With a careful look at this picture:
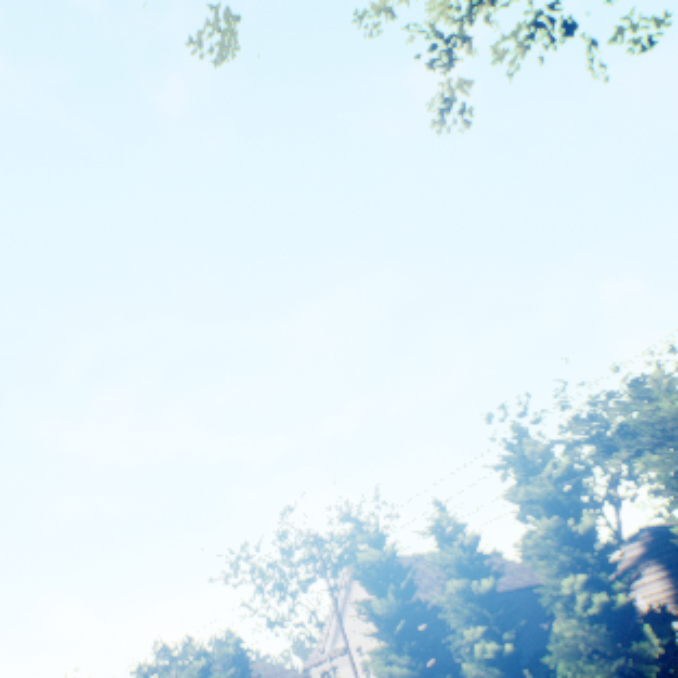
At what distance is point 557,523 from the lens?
27067mm

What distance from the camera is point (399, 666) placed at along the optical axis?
105ft

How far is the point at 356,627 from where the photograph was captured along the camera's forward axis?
43107mm

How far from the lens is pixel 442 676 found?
102 ft

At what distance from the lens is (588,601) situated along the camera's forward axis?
25515 mm

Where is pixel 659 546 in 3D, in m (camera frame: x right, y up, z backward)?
(12.48, -8.39, -28.03)

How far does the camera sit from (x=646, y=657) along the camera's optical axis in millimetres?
23701

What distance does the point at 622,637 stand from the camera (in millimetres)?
25843

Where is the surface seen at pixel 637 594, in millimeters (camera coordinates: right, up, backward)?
(11953, -10529, -28477)

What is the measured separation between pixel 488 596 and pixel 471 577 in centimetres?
116

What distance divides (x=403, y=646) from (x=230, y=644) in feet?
62.6

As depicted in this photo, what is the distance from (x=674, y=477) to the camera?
23.5 metres

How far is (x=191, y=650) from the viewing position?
49.6 m

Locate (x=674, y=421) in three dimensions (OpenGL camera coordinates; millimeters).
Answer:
(10873, -2896, -23888)
